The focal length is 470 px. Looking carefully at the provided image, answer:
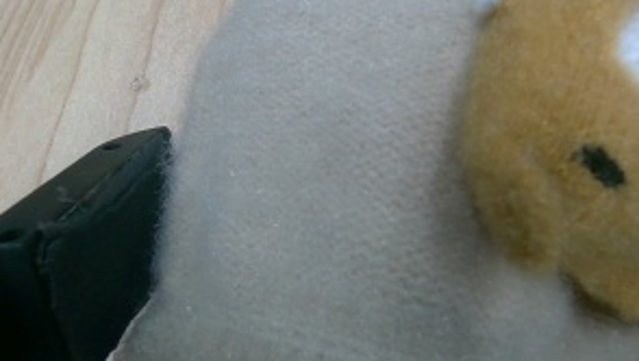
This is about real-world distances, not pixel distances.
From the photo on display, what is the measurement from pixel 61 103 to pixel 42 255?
0.064 metres

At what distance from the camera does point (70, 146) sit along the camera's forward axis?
109 millimetres

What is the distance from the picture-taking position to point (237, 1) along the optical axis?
0.107m

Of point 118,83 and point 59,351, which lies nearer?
point 59,351

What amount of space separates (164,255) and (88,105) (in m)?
0.050

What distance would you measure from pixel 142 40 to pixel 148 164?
0.049 metres

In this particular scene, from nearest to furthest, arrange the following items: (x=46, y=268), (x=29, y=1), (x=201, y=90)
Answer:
(x=46, y=268), (x=201, y=90), (x=29, y=1)

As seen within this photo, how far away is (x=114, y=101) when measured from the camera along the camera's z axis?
112mm

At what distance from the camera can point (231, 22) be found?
10.3 cm

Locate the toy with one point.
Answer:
[351, 225]

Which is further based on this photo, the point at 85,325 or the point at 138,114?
the point at 138,114

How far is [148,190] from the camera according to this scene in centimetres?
8.0

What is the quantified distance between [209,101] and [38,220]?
0.038 meters

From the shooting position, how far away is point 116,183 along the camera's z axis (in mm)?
73

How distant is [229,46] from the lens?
97 millimetres

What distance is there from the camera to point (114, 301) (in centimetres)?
7.3

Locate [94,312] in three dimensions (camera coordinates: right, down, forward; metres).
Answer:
(-0.030, 0.018, 0.069)

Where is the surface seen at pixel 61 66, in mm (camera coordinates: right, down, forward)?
(-60, -27, 117)
